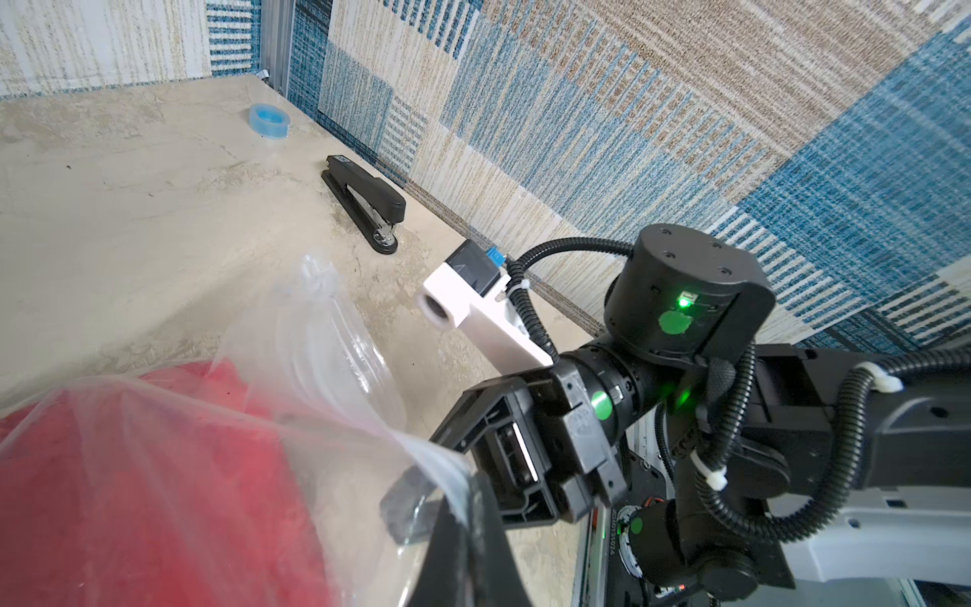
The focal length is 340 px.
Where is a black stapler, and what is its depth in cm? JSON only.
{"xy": [369, 199], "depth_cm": 43.9}
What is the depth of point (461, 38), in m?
0.472
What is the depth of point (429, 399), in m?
0.352
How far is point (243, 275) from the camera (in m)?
0.348
